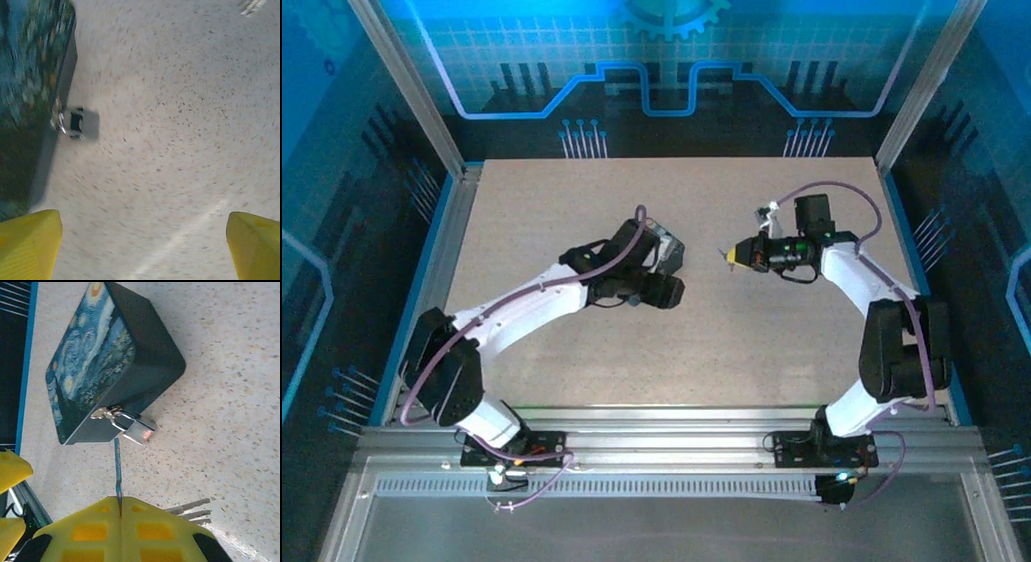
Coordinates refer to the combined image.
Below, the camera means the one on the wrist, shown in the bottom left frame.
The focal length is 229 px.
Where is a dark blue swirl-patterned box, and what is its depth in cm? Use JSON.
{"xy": [106, 358], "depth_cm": 22.2}
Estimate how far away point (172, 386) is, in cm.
25.1
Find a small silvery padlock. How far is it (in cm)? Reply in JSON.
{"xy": [137, 429], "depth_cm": 26.1}
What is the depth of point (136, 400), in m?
0.256
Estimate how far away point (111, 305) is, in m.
0.218
